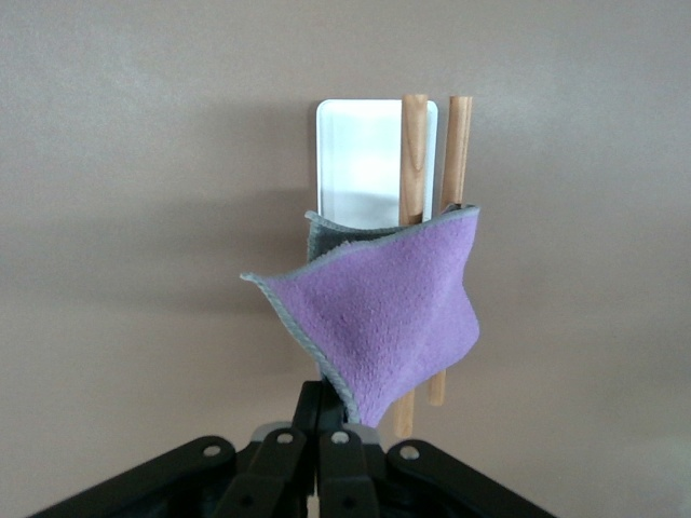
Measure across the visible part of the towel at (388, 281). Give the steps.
Real size ≈ 8.3 cm
Edges: (347, 226), (451, 365)
Size in pixels = sqrt((451 - 347)^2 + (365 - 226)^2) = 174 px
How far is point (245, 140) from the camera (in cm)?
34.2
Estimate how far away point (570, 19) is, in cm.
37.5
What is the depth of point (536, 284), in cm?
46.1
